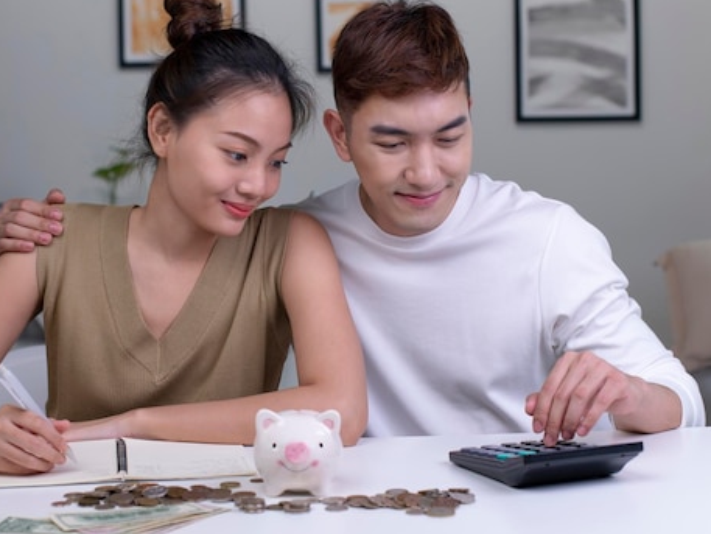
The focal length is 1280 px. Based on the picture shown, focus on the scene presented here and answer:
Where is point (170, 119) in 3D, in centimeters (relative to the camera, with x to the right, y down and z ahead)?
(-27, -21, 184)

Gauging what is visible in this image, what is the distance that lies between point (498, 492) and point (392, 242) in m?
0.70

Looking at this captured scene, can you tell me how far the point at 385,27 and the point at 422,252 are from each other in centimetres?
35

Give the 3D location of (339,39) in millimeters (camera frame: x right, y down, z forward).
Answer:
(-23, -342, 1929)

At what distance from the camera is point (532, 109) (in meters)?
5.01

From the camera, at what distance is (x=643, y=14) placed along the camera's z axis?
16.6ft

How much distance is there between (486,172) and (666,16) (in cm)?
93

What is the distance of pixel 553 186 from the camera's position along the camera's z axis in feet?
16.6

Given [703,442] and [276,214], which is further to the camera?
[276,214]

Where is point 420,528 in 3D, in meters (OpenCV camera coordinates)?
(0.06, 0.24, 1.20)

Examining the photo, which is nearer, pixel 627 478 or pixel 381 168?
pixel 627 478

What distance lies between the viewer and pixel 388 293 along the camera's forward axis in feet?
6.52

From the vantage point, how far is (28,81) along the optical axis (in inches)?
195

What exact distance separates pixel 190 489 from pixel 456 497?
27cm

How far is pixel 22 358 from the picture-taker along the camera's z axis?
213cm

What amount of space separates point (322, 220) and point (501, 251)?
11.6 inches

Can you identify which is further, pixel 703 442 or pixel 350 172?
pixel 350 172

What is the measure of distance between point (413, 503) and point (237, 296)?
2.26 ft

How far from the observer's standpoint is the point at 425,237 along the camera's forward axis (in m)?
1.97

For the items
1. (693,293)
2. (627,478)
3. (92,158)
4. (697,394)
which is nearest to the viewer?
(627,478)

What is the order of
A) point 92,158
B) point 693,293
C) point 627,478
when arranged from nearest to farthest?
point 627,478, point 693,293, point 92,158

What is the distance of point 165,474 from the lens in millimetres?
1416

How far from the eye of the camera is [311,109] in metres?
1.94
